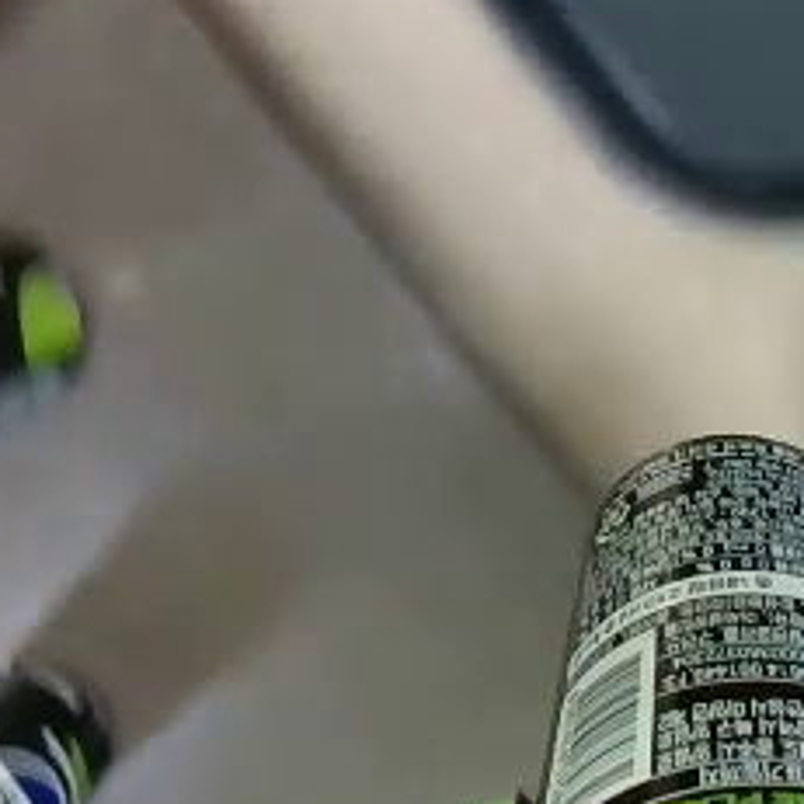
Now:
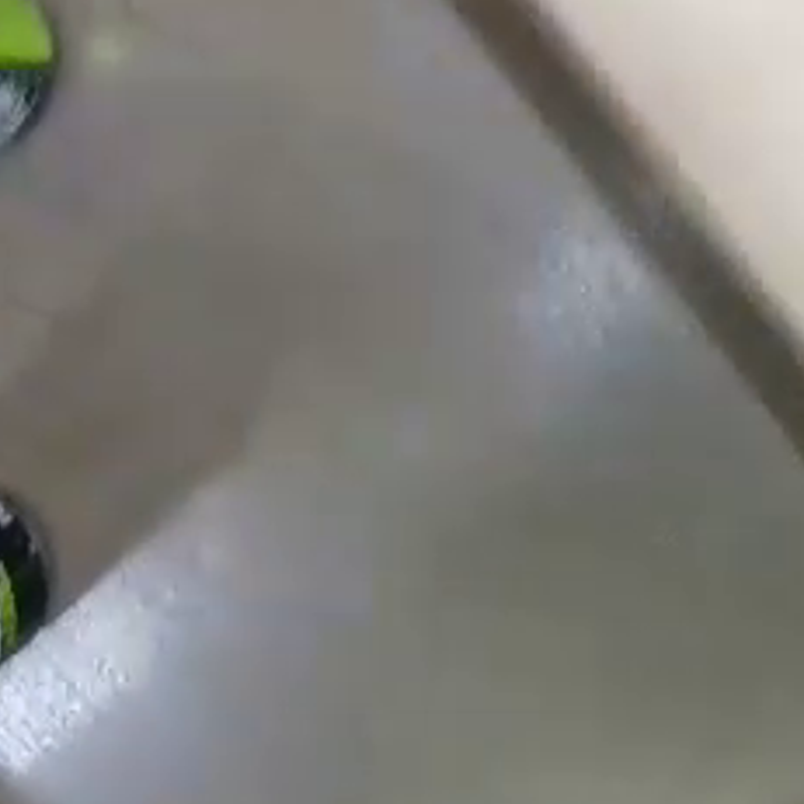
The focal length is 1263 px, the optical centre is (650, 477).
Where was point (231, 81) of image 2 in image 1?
[237, 358]
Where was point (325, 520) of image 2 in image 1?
[332, 700]
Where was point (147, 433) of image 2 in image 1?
[185, 628]
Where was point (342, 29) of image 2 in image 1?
[328, 320]
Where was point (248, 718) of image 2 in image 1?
out of view
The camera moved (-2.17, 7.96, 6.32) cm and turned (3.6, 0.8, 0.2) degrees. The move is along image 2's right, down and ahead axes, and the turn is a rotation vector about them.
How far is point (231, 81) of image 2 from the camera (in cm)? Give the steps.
In image 1: (237, 358)
Lens distortion: too large to triangulate
Depth ≈ 27.0 cm
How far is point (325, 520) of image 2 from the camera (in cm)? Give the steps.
In image 1: (332, 700)
Lens distortion: too large to triangulate
Depth ≈ 29.8 cm
